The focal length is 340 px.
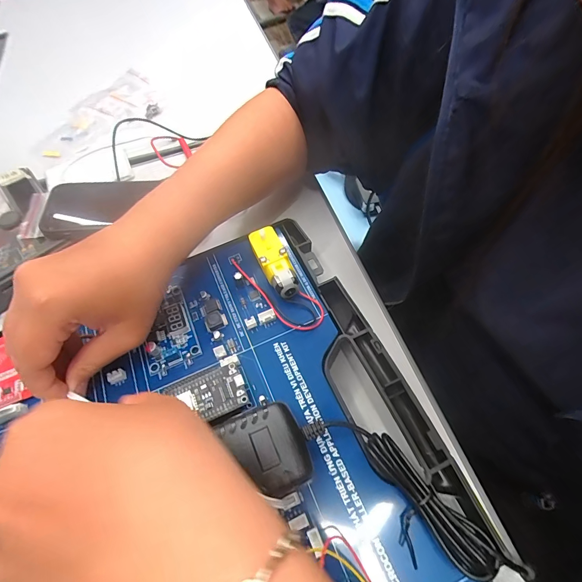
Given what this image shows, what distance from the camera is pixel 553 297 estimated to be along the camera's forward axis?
7.98 inches

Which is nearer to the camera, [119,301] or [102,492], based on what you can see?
[102,492]

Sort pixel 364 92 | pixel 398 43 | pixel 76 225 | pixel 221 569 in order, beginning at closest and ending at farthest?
pixel 221 569 → pixel 398 43 → pixel 364 92 → pixel 76 225

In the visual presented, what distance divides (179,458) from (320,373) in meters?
0.14

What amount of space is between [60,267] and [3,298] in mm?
192

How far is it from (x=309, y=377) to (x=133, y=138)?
378 mm

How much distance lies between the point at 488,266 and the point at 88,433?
24.3 centimetres

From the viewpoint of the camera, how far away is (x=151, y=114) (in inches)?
18.90

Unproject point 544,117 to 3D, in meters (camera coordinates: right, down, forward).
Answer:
(0.121, -0.083, 0.165)

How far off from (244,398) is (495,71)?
232mm

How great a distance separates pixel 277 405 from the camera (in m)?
0.21

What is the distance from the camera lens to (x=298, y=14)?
123.5cm

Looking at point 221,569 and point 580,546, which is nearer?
point 221,569

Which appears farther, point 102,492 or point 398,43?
point 398,43

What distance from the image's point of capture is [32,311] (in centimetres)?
18.1

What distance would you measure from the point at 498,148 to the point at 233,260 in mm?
207

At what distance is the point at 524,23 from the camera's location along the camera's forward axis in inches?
6.21

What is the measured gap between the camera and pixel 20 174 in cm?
38.3

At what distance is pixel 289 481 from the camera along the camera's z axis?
7.40 inches

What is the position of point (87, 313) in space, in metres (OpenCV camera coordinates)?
(-0.116, 0.013, 0.197)

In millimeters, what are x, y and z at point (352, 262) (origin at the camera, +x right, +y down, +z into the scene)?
(60, -28, 337)

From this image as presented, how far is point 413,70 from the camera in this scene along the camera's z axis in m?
0.23

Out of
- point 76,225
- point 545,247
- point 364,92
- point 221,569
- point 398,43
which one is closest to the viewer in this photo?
point 221,569
